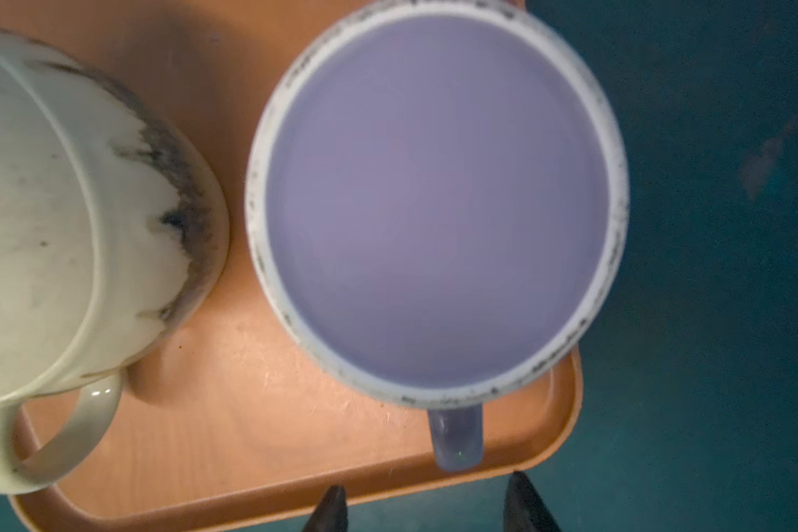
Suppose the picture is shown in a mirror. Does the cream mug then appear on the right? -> Yes.
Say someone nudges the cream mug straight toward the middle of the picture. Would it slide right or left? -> Right.
